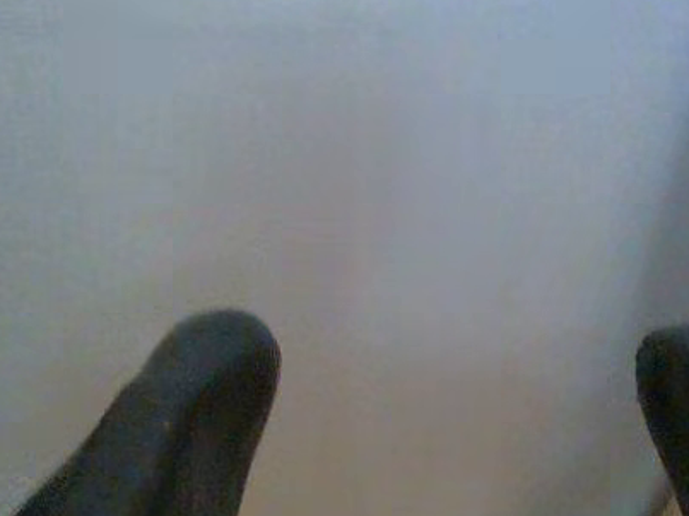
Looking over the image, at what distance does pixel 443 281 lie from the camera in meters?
0.574

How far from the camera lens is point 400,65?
0.473 metres

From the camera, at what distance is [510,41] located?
0.463 m

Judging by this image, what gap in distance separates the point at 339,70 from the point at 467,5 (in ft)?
0.308

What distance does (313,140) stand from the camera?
50.5 centimetres

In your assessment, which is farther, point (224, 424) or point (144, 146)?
point (144, 146)

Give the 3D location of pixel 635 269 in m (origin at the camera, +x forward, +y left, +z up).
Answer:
(0.569, -0.244, -0.009)

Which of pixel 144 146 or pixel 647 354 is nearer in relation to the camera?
pixel 647 354

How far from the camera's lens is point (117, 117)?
50.2 centimetres

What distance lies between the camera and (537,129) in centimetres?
49.8

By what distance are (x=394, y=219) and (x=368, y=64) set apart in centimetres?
12.3

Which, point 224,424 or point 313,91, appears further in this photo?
point 313,91

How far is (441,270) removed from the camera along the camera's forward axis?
0.568 meters

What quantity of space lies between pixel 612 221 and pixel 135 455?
53.1 centimetres

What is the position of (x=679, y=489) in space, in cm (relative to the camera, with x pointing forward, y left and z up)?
(8.8, -4.5, -3.1)

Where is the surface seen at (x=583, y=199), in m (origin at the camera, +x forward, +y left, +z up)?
(0.531, -0.186, 0.046)

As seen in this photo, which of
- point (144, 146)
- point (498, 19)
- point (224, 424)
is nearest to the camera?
point (224, 424)

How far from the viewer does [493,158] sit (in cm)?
51.1

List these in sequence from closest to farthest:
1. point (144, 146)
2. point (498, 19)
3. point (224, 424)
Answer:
point (224, 424) < point (498, 19) < point (144, 146)

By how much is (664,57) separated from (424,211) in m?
0.200

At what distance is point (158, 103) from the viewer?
0.495 metres

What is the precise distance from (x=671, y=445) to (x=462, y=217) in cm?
45.3

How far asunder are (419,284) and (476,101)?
0.161 meters
